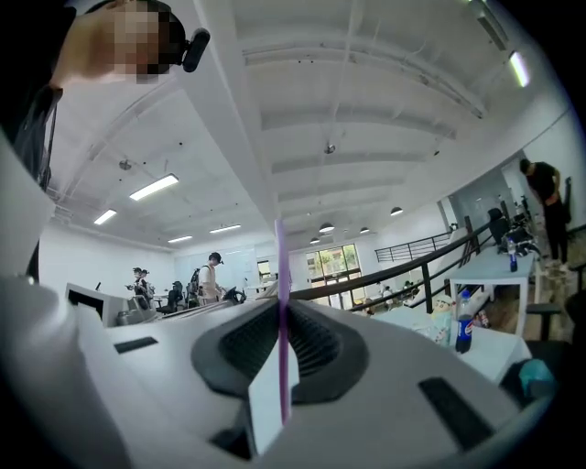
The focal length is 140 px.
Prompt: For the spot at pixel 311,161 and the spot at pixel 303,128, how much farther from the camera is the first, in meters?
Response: 0.93 m.

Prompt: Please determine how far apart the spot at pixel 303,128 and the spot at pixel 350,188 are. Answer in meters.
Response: 2.80 m.

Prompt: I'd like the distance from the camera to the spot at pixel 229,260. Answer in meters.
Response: 4.94 m.

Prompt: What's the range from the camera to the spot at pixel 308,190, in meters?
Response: 4.32 m.

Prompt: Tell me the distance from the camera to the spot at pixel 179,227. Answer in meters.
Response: 4.50 m.

